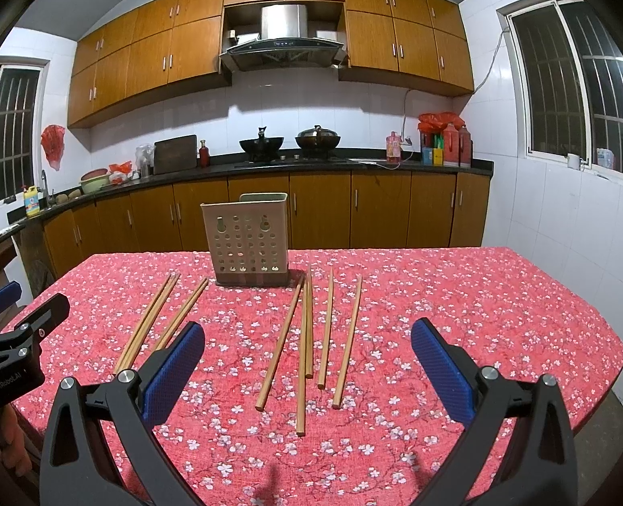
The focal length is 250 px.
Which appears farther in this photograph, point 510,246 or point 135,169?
point 135,169

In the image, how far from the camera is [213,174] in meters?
1.379

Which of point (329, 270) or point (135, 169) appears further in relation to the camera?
point (135, 169)

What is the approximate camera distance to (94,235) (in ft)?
4.359

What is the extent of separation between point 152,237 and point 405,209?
5.718 ft

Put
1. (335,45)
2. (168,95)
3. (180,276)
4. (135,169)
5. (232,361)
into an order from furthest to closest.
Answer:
1. (135,169)
2. (168,95)
3. (335,45)
4. (180,276)
5. (232,361)

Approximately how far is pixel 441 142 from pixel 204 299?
2.098 meters

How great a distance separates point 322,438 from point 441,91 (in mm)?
2426

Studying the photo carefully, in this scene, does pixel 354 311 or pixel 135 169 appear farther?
pixel 135 169

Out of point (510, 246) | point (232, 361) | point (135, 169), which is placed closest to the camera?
point (232, 361)

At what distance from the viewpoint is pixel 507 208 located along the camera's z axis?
1384 millimetres

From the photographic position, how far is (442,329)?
0.937 feet

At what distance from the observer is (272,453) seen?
15.2 centimetres

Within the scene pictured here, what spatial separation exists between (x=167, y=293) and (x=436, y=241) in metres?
1.757

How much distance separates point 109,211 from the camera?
4.469 ft

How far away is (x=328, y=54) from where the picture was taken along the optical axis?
1.359 metres

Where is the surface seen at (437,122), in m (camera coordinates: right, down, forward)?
(1.049, -1.080, 1.662)

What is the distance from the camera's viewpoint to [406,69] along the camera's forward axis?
1.360 meters

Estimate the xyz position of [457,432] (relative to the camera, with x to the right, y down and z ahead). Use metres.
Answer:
(0.133, 0.163, 0.151)

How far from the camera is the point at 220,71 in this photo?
1.314 m

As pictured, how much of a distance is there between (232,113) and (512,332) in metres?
2.141

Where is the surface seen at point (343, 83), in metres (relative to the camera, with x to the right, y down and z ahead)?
(0.271, -1.397, 1.703)

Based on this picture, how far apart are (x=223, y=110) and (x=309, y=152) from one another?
84.9cm
